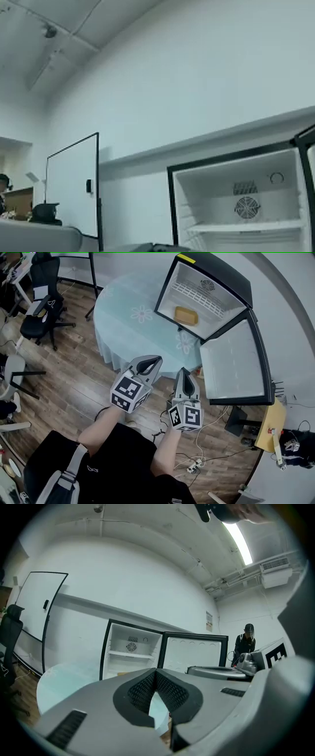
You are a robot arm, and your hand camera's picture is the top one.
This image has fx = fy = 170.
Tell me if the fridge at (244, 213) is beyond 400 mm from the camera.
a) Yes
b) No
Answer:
a
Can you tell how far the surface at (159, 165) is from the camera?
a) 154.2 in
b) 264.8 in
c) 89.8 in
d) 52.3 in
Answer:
d
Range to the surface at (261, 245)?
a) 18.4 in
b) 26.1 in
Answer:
a
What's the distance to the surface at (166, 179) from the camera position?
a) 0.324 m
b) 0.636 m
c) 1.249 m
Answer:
c
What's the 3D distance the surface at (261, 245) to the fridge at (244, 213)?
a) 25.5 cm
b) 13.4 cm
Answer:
b
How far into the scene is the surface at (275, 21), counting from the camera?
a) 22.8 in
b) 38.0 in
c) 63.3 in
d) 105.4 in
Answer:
b
